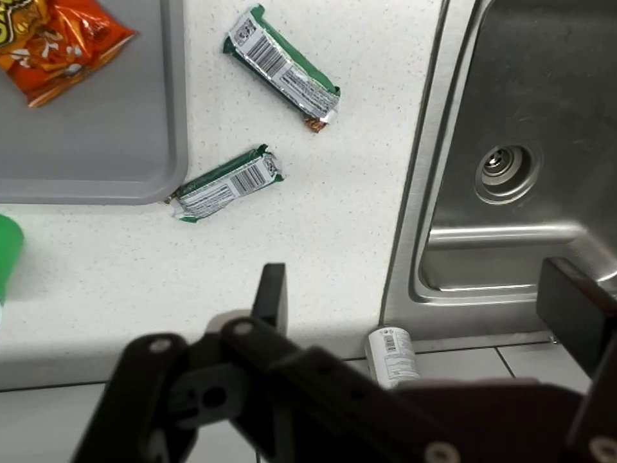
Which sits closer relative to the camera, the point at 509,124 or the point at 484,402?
the point at 484,402

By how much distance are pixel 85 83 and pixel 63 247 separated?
0.655 feet

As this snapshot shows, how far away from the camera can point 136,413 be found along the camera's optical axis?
8.6cm

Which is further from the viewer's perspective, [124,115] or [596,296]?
[124,115]

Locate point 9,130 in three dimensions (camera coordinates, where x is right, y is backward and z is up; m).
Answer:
(-0.288, -0.463, 0.098)

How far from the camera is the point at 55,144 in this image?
477mm

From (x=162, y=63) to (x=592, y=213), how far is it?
0.72 meters

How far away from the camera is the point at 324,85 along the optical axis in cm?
46.3

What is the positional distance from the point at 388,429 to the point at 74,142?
0.49 meters

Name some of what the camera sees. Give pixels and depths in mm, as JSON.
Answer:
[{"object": "grey plastic tray", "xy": [38, 154], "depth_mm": 480}]

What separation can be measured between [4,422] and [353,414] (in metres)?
0.71

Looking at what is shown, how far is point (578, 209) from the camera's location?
2.583ft

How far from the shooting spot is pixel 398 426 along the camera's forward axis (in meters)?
0.07

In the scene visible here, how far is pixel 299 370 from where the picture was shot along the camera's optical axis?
0.300 feet

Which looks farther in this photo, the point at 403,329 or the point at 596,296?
the point at 403,329

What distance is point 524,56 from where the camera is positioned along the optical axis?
2.017 feet

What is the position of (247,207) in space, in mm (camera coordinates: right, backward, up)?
(-71, -556, 29)

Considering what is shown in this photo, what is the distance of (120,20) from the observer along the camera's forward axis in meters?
0.42
